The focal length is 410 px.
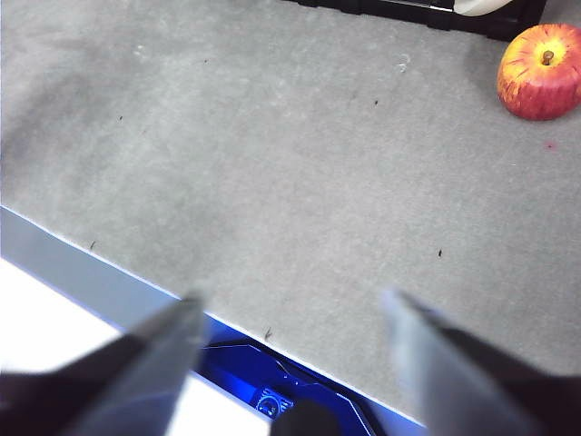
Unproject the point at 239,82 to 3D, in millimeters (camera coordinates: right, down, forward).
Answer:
(-69, -159, 484)

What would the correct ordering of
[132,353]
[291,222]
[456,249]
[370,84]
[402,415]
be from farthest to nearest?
1. [370,84]
2. [291,222]
3. [456,249]
4. [402,415]
5. [132,353]

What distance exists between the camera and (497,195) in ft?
1.169

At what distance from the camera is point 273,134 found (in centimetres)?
44.1

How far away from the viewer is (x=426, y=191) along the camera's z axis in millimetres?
374

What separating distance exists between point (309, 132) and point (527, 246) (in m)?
0.230

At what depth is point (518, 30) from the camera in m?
0.405

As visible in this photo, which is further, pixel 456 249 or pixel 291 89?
pixel 291 89

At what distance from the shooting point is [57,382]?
6.6 centimetres

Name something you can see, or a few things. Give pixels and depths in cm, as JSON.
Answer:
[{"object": "apple", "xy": [541, 70], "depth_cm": 33.3}]

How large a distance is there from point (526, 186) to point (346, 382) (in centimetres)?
22.6

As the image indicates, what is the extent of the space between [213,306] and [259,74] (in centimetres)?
27.1

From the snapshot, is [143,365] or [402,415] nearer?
[143,365]

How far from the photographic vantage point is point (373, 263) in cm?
36.2

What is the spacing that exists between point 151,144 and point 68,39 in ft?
0.869

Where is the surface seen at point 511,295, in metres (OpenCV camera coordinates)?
(0.168, 0.062, 0.324)

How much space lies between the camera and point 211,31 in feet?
1.759

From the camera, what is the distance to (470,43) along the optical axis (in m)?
0.428
